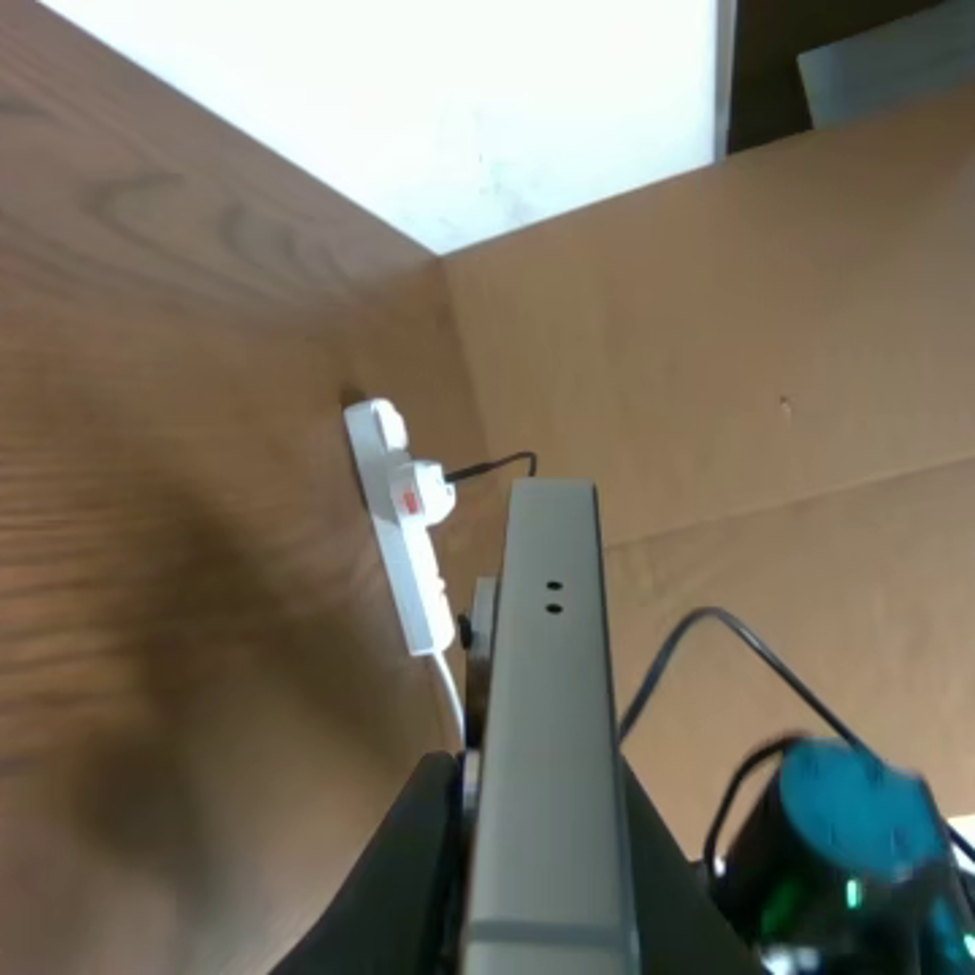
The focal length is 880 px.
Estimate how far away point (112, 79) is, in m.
0.504
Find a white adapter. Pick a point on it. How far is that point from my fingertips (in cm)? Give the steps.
Where the fingertips would meet: pixel (521, 799), depth ~ 9.5 cm
White adapter: pixel (410, 499), depth ~ 69.1 cm
Forward = object depth - fingertip depth = 69.1 - 9.5 = 59.6 cm
Right of the fingertips ~ -9.3 cm
Down from the fingertips ~ -2.5 cm
Distance = sqrt(forward**2 + right**2 + down**2) = sqrt(59.6**2 + (-9.3)**2 + (-2.5)**2) = 60.4 cm
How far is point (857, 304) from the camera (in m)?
0.997
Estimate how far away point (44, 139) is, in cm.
43.0
